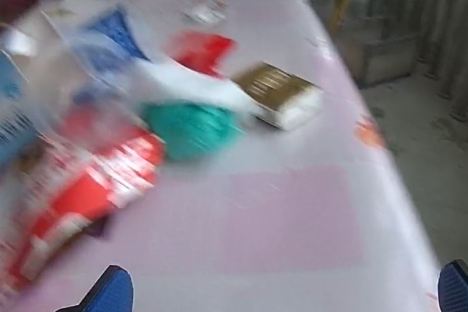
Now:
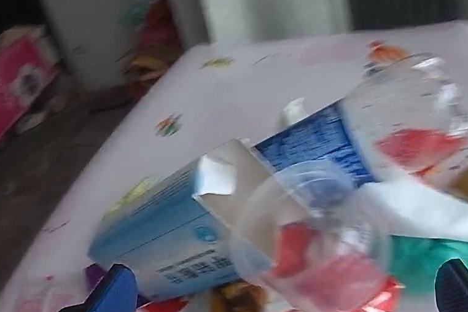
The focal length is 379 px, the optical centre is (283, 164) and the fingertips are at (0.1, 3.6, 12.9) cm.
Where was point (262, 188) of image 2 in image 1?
[54, 51]
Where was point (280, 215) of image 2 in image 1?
[65, 72]
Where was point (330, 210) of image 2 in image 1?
[104, 74]
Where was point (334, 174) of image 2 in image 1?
[109, 46]
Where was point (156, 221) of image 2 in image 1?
out of view
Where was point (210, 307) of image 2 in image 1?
[14, 170]
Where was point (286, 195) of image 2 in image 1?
[70, 56]
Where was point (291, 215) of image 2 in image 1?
[72, 73]
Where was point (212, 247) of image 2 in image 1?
[15, 103]
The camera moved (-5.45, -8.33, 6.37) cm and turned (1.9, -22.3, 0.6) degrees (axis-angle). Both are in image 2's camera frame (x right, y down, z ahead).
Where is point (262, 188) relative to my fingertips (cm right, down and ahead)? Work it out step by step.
Match in image 1: (54, 51)
Lens distortion: too large to triangulate
Estimated depth ≈ 19.6 cm
Right of the camera = (x - centre x) · depth / focal length = (262 - 283) · 19.6 / 379 = -1.1 cm
Down from the camera = (y - centre y) · depth / focal length = (188 - 164) · 19.6 / 379 = 1.2 cm
Offset = (right, down, depth) - fingertips = (-1.1, 1.2, 19.6) - (0.1, 3.6, 12.9) = (-1.2, -2.4, 6.7) cm
Between the fingers? no
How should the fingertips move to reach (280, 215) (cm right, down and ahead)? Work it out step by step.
Match in image 1: (65, 72)
Lens distortion: too large to triangulate
Estimated depth ≈ 19.5 cm
Right of the camera = (x - centre x) · depth / focal length = (280 - 283) · 19.5 / 379 = -0.2 cm
Down from the camera = (y - centre y) · depth / focal length = (215 - 164) · 19.5 / 379 = 2.6 cm
Offset = (right, down, depth) - fingertips = (-0.2, 2.6, 19.5) - (0.1, 3.6, 12.9) = (-0.3, -1.0, 6.6) cm
Between the fingers? no
